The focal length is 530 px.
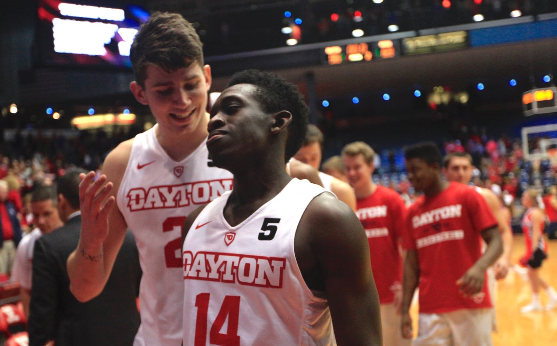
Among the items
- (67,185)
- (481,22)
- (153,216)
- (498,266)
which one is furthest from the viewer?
(481,22)

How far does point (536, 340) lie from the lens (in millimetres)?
6434

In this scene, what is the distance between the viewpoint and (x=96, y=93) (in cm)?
1891

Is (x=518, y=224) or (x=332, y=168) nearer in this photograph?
(x=332, y=168)

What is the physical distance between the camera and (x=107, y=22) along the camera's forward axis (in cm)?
948

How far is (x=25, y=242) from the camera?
4602 millimetres

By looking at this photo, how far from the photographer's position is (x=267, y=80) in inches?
69.1

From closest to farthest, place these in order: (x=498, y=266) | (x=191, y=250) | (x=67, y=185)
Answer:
1. (x=191, y=250)
2. (x=67, y=185)
3. (x=498, y=266)

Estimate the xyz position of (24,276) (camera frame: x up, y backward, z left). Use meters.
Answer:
(-0.85, -4.33, 2.07)

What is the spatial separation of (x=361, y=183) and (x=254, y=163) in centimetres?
350

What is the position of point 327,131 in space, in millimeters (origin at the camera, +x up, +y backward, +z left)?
(1802, -23406, -2174)

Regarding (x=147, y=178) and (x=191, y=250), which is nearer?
(x=191, y=250)

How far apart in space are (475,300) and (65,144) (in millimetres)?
19152

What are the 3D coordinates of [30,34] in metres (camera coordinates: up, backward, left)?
(4.98, -19.19, 8.92)

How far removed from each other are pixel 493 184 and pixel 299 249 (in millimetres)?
17498

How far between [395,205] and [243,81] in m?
3.40

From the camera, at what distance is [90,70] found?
9.52 m

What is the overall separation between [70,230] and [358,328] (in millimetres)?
2316

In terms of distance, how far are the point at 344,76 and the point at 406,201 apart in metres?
4.89

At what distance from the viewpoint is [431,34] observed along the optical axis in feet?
50.6

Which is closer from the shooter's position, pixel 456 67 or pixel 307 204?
pixel 307 204

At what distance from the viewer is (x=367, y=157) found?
5.11 m

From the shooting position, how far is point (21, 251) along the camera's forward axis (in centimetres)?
460
